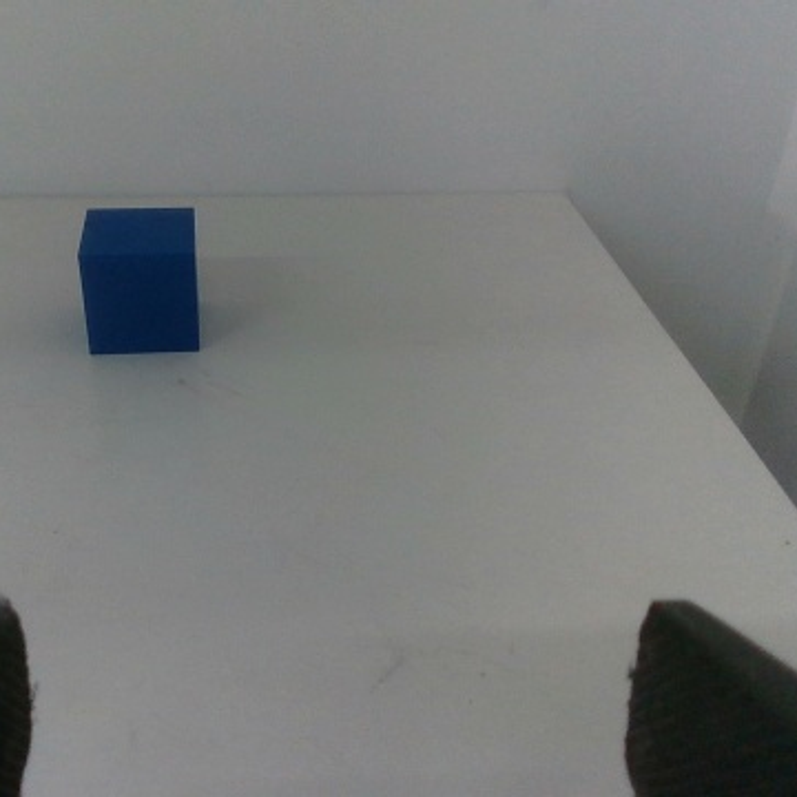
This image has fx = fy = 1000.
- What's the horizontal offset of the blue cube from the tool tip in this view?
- 2.8 inches to the left
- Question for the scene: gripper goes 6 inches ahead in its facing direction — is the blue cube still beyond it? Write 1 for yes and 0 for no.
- 1
